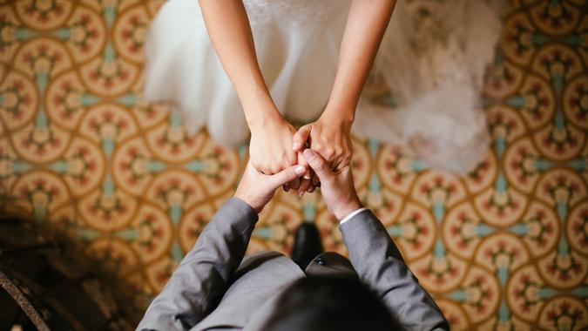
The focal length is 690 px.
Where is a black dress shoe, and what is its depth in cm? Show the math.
Position in the image: (306, 244)
Opposite edges: (301, 268), (311, 223)
Size in pixels = √((311 - 301)² + (268 - 223)²) = 46 px
Physical size ≈ 15.0 cm
Distance from the camera = focal length × physical size / size in pixels = 690 × 15.0 / 46 = 225.0 cm
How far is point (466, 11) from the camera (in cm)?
217.2
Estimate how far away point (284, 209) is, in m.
2.33
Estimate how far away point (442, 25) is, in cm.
220.9
